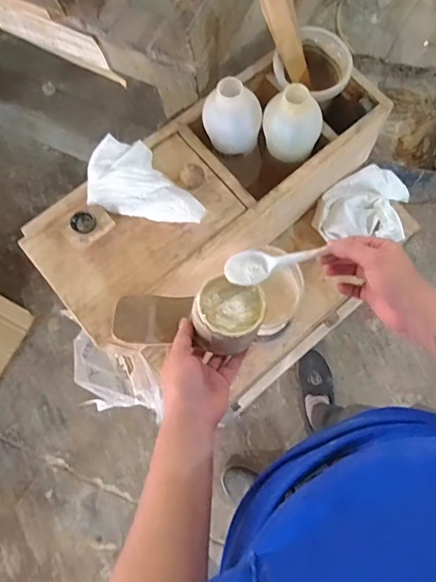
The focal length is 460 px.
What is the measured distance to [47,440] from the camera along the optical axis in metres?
1.34

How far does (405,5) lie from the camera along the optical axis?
143.1 cm

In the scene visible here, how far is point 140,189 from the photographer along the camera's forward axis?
1.979 feet

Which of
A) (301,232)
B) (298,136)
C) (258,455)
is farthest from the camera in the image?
(258,455)

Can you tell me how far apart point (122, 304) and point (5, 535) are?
1004 mm

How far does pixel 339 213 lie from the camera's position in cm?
75.3

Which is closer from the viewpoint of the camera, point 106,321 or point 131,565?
point 131,565

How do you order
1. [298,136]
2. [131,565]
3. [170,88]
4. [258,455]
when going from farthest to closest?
[258,455], [170,88], [298,136], [131,565]

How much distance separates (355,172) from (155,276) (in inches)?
16.49

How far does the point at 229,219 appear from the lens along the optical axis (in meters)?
0.61

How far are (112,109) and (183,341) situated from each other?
1205 mm

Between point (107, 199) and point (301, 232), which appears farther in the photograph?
point (301, 232)

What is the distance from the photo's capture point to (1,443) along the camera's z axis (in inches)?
52.32

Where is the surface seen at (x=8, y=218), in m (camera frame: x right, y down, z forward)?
(-0.617, -0.231, 1.437)

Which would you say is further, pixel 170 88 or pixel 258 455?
pixel 258 455

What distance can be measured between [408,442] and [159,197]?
0.41m

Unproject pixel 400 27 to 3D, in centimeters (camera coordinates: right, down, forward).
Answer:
(64.4, -92.9, 144.1)

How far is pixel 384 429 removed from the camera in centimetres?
39.2

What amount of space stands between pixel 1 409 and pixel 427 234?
129.9cm

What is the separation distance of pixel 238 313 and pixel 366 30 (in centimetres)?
139.2

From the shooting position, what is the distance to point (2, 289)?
137.5cm

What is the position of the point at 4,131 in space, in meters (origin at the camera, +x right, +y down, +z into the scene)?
(-0.650, -0.504, 1.439)

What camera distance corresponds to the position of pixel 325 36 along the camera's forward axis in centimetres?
61.8
